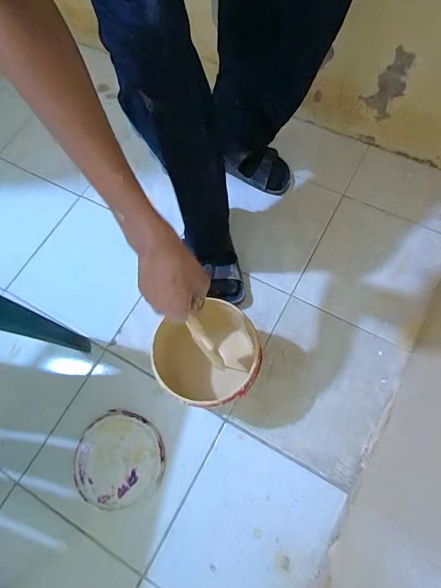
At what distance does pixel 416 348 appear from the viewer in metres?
0.719

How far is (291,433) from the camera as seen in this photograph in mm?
698

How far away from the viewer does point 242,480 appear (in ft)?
2.233

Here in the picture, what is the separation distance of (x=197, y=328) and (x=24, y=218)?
0.705 m

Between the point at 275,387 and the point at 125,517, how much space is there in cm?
37.2

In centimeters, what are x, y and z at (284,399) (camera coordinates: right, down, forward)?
(13.0, 21.3, 72.5)

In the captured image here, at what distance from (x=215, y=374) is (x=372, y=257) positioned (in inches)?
17.10

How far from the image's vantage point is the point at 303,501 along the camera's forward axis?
26.00 inches

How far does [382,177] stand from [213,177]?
48.8 centimetres

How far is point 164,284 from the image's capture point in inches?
15.89

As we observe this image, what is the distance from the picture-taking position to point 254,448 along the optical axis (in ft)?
2.278

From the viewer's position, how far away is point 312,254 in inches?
32.39

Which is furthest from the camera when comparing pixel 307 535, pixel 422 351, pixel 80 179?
pixel 80 179

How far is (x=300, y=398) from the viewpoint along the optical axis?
72.3 centimetres

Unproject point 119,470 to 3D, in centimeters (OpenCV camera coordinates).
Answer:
(-19.2, 33.6, 68.1)

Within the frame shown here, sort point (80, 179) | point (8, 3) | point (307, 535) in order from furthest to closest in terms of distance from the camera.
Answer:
point (80, 179) → point (307, 535) → point (8, 3)

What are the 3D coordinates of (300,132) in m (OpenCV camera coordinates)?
(0.213, -0.428, 0.948)

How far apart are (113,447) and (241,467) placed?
25.0 centimetres

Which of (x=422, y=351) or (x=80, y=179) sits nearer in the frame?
(x=422, y=351)

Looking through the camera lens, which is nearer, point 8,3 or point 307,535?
point 8,3

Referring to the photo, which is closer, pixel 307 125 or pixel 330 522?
pixel 330 522

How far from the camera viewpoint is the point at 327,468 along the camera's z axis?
0.668m

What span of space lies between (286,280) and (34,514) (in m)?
0.684
